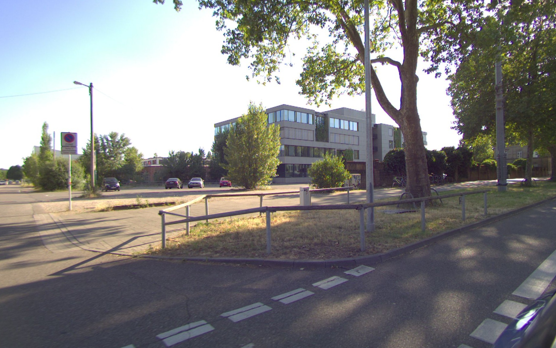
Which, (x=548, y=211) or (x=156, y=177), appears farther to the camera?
(x=156, y=177)

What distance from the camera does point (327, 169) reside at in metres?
21.8

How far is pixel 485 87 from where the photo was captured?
93.1 ft

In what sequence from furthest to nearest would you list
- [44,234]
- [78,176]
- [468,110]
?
[78,176], [468,110], [44,234]

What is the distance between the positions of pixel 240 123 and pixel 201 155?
33667 millimetres

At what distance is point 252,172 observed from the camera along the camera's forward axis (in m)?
32.5

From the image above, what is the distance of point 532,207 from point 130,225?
14612 millimetres

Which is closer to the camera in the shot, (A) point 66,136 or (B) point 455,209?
(B) point 455,209

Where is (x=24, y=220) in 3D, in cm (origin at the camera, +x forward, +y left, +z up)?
(1050, 865, -154)

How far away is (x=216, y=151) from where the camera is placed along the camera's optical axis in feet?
247

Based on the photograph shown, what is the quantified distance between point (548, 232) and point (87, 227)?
12.2 meters

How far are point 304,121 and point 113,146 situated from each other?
39.4 meters

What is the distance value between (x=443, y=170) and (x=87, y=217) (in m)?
36.0

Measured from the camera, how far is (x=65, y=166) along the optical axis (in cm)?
4325

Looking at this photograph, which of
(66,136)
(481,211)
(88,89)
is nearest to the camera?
(481,211)

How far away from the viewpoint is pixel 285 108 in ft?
217

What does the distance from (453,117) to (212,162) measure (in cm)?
4986

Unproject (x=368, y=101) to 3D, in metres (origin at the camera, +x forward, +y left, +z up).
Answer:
(6.99, -2.09, 1.61)

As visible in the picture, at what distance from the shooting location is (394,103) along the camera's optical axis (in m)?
12.7

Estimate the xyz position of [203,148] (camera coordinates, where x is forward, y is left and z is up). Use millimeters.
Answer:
(66954, 16364, 5356)

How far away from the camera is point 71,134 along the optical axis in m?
13.4

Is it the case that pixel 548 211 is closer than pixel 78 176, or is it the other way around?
pixel 548 211

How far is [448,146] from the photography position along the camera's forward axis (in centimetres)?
3893
